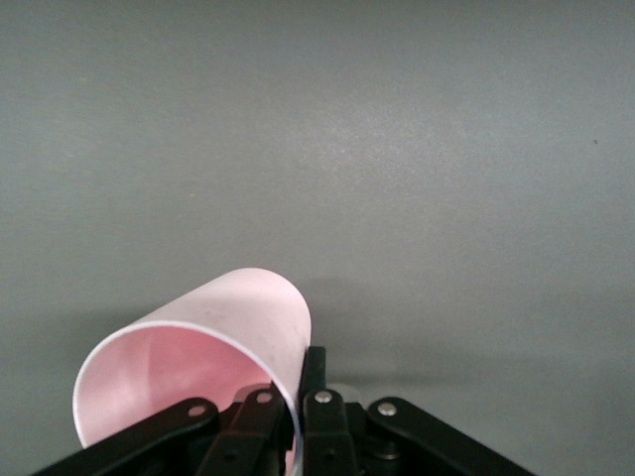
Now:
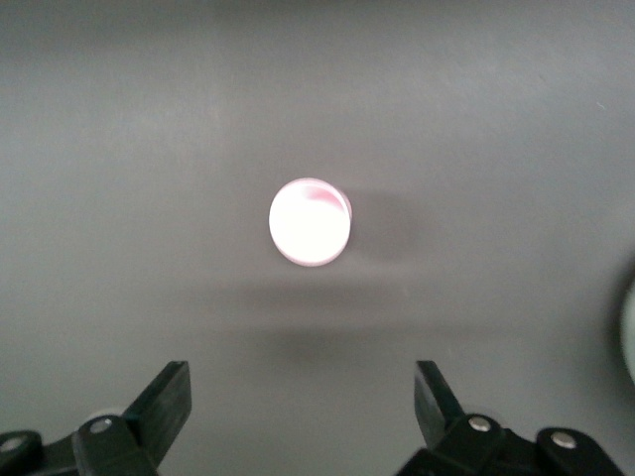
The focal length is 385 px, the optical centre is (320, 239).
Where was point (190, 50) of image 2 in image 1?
[0, 8]
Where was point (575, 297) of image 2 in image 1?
out of view
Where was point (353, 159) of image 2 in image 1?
[308, 240]
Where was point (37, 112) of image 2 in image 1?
out of view
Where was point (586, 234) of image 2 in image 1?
out of view
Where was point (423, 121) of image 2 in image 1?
[426, 187]
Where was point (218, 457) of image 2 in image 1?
out of view
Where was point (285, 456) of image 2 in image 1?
out of view
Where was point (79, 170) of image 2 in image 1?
out of view
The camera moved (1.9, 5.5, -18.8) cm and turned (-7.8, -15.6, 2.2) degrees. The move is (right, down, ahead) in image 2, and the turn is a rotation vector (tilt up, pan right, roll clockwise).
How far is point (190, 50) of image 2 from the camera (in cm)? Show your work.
Match in image 1: (0, 8)
Lens distortion: small
With the camera's turn undone = (0, 8) rotated by (7.8, 15.6, -2.2) degrees = (121, -12)
Shift in x = 121 - 190 = -69 px
Pixels from centre = 121 - 320 = -199 px
Depth = (focal length * move right - pixels from centre * move ahead) / shift = (385 * 1.9 - (-199) * (-18.8)) / (-69) = (731.5 - 3741.2) / (-69) = -3009.7 / (-69) = 43.6 cm
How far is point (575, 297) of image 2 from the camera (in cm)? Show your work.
Match in image 1: out of view, so can't triangulate
Depth by eye ≈ 38.5 cm
